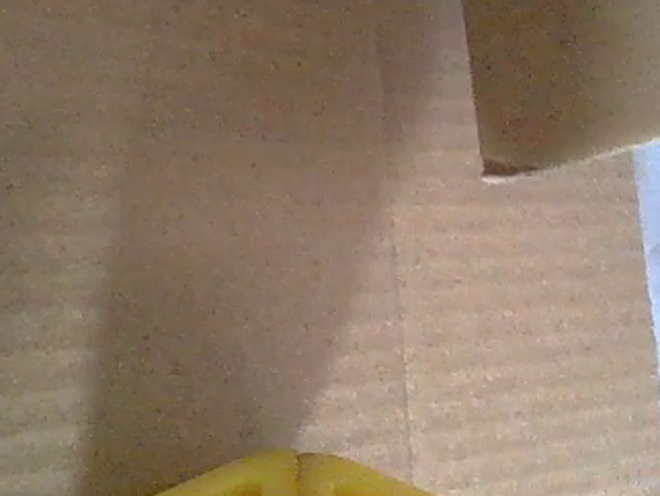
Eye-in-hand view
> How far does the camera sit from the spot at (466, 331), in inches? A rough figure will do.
5
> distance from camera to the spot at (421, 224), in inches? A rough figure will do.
5
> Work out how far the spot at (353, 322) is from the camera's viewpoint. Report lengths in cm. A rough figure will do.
11
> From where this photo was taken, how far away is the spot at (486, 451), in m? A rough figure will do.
0.12
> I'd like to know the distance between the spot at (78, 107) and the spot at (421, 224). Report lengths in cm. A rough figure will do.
5
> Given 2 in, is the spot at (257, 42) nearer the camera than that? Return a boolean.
False
